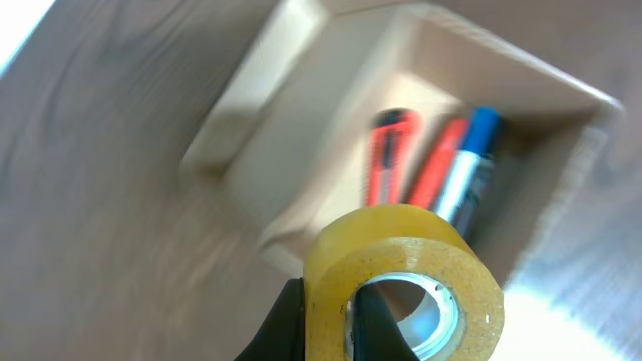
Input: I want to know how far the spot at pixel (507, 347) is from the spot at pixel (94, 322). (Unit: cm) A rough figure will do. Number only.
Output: 39
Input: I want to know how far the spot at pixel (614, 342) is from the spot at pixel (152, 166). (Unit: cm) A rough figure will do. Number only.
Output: 45
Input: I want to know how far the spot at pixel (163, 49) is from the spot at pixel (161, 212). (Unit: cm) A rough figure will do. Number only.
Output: 17
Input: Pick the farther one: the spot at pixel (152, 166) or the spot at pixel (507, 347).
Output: spot at pixel (152, 166)
